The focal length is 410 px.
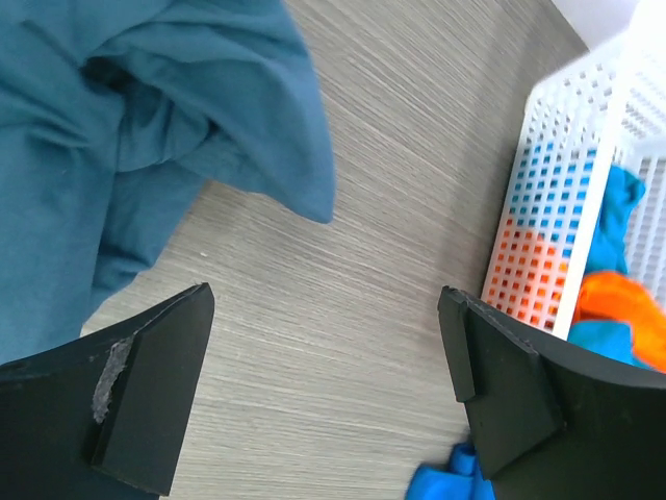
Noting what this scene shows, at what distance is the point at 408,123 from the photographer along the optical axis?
0.31m

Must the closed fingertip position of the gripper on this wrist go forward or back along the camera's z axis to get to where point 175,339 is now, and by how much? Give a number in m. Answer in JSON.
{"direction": "back", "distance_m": 0.034}

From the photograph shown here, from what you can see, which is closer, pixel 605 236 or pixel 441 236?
pixel 441 236

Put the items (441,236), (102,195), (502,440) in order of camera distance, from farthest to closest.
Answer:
(441,236) → (102,195) → (502,440)

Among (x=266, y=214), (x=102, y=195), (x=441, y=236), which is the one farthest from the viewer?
(x=441, y=236)

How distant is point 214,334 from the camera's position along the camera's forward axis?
0.859 feet

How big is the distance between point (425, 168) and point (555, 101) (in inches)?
4.80

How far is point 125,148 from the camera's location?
0.19 m

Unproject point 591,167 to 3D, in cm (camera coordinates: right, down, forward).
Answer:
(17.8, -5.7, 28.0)

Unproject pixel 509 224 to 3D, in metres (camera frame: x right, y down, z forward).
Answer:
(0.151, -0.022, 0.351)

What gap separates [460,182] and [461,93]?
73mm

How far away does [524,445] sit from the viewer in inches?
3.48

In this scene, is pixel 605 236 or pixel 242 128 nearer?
pixel 242 128

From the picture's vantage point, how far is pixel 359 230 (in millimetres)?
304

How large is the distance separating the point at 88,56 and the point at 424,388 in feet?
1.09

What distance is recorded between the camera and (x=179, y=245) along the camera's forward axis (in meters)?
0.24

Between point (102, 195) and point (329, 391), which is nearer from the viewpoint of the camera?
point (102, 195)

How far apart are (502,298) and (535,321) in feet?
0.15

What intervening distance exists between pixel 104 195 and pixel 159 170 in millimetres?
33

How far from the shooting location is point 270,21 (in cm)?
17.4

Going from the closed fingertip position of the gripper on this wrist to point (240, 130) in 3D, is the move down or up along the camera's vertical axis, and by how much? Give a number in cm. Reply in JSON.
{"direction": "up", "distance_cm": 7.4}

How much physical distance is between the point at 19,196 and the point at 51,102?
4.0 centimetres

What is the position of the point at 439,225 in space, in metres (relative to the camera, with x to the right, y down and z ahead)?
(0.088, -0.020, 0.342)

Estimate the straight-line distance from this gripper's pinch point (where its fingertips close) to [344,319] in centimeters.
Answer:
16.4

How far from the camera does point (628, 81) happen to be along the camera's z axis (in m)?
0.27

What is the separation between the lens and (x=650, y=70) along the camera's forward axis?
0.36m

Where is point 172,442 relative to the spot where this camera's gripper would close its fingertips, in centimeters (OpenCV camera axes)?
(-4.3, 3.6, -3.5)
